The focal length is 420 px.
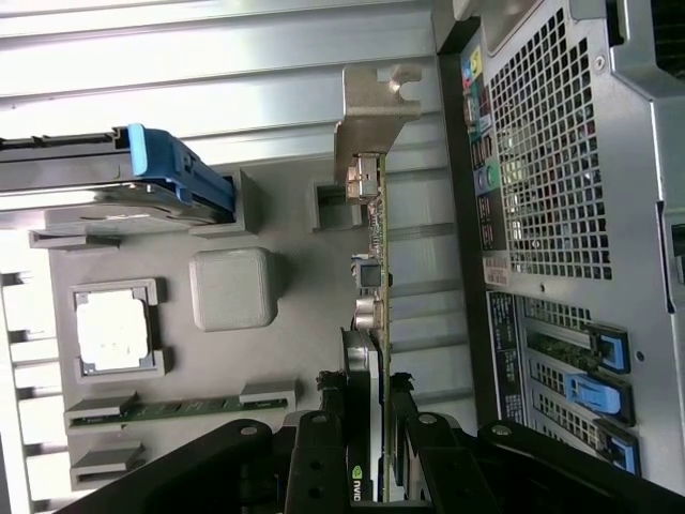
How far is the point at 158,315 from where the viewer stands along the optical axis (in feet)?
0.94

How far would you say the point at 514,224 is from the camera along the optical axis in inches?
9.24

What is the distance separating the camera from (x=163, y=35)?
11.42 inches

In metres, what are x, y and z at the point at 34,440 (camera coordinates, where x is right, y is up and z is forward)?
(-0.216, -0.126, 0.293)

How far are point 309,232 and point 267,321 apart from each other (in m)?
0.15

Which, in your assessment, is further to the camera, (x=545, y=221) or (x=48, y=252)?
(x=48, y=252)

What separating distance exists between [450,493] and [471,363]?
0.744ft

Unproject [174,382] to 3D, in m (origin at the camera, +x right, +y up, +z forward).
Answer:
(-0.114, -0.082, 0.287)

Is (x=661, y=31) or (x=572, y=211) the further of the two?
(x=661, y=31)

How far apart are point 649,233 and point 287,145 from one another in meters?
0.22

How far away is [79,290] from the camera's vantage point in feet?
0.89

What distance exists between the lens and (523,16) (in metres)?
0.20

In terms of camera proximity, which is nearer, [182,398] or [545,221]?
[545,221]

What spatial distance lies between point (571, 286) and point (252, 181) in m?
0.20

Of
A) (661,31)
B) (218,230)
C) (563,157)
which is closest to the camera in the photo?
(563,157)

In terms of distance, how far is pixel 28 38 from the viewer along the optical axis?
0.945ft

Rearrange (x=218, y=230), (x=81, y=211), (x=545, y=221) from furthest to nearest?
(x=218, y=230), (x=545, y=221), (x=81, y=211)

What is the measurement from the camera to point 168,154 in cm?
13.9

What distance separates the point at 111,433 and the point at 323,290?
0.17m

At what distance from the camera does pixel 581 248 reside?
6.86 inches

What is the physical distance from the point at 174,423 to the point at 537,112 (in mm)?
290

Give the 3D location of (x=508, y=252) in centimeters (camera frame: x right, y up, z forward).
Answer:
(9.7, 0.6, 24.4)

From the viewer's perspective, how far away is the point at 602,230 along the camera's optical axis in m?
0.16
